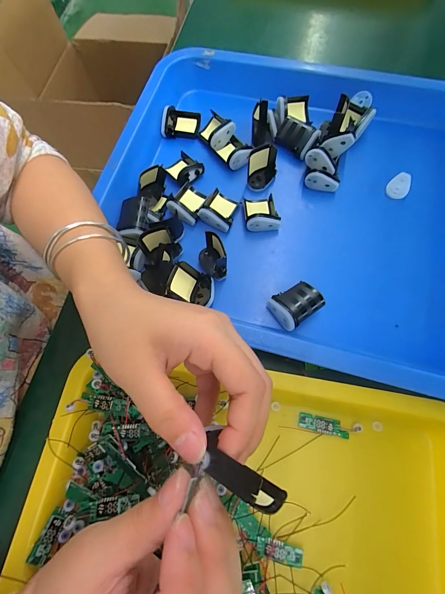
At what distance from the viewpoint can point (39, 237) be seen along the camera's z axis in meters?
0.247

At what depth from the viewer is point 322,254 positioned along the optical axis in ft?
0.995

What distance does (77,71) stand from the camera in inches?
38.66

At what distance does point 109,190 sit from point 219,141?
5.46 inches

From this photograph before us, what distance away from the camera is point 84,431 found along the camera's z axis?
243mm

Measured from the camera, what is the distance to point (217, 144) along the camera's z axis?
1.115ft

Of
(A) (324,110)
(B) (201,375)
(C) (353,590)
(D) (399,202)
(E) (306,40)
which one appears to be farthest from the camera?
(E) (306,40)

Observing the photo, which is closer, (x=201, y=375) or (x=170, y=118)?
(x=201, y=375)

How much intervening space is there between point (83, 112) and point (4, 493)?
654 mm

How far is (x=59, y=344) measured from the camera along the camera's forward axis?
289 millimetres

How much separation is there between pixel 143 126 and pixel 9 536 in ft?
1.332

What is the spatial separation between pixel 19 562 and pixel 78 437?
0.083m

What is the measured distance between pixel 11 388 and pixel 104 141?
59.4 centimetres

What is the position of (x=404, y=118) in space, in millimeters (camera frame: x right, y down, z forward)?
(216, -211, 345)

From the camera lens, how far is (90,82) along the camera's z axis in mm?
992

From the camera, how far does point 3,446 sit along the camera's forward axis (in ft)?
0.782

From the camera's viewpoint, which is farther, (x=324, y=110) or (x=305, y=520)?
(x=324, y=110)

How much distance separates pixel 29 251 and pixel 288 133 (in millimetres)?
297

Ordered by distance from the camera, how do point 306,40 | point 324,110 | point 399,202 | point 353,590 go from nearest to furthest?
point 353,590 < point 399,202 < point 324,110 < point 306,40

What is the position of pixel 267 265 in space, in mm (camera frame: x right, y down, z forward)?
(47, -33, 301)

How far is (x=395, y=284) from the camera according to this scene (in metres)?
0.291

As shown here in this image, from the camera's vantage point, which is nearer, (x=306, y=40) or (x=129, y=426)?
(x=129, y=426)

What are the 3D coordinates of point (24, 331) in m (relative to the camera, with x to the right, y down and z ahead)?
(-0.185, 0.032, 0.271)
